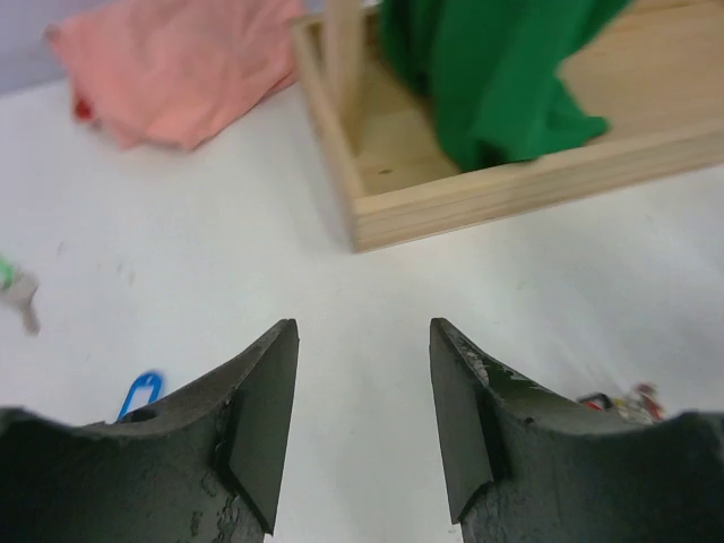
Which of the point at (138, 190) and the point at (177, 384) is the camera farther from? The point at (138, 190) sits farther back.
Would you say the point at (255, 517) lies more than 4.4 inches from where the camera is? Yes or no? no
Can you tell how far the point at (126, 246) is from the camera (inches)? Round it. Maybe 13 inches.
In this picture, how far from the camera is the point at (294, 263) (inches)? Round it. 13 inches, roughly.
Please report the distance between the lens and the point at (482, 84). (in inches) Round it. It's roughly 12 inches from the lens.
